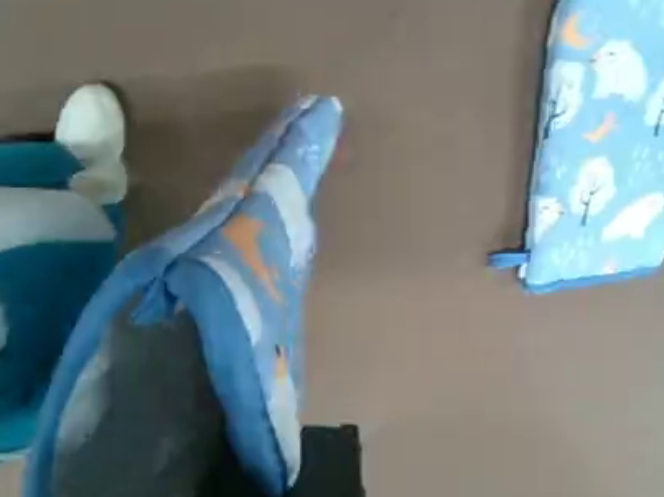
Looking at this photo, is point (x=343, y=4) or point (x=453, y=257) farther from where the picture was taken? Point (x=453, y=257)
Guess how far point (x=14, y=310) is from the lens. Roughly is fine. 24cm
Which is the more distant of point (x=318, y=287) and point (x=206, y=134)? Point (x=318, y=287)
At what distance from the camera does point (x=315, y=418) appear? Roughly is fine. 55cm
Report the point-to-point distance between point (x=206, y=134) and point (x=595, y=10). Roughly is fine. 25cm
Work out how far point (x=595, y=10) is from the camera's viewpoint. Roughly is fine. 39cm
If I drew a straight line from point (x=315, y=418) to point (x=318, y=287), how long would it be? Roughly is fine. 14cm
